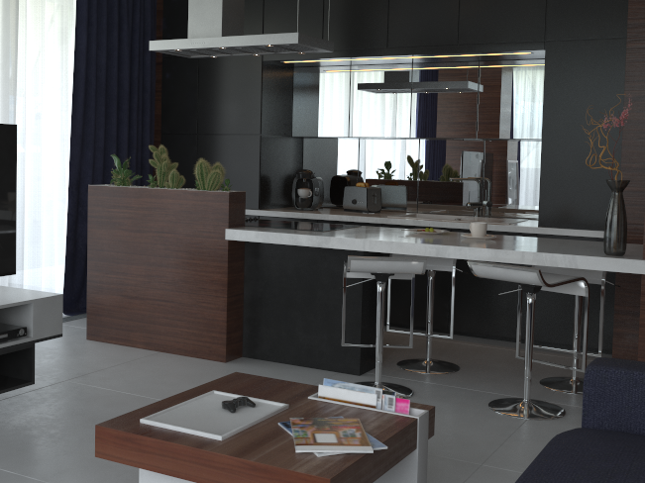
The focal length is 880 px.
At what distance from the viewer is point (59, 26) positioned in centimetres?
596

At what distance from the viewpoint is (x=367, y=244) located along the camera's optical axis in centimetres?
445

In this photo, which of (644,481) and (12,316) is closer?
(644,481)

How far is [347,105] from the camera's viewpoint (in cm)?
666

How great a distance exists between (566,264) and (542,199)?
5.38 feet

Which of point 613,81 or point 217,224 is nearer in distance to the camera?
point 217,224

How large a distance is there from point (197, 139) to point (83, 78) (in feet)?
3.40

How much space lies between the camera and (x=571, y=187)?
5.50 metres

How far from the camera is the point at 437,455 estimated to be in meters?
3.55

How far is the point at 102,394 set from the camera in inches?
166

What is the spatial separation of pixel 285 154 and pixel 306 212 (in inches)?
25.7

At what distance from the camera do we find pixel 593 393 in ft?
9.87

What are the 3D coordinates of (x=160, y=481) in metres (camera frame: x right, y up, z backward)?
(-0.50, -0.73, -2.69)

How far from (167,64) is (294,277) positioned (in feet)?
8.91

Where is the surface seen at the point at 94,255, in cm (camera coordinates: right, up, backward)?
(-140, -9, -531)

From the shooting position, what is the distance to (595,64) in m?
5.38

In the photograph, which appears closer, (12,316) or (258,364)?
(12,316)

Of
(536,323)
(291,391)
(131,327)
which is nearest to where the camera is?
(291,391)

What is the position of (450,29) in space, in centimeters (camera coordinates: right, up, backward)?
(84, 140, -576)

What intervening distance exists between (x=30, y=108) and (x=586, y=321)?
3809 millimetres

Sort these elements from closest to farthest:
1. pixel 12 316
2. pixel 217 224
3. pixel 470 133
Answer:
pixel 12 316, pixel 217 224, pixel 470 133

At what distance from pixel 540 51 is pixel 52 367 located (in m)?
3.54

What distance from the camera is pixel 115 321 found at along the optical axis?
5275 mm
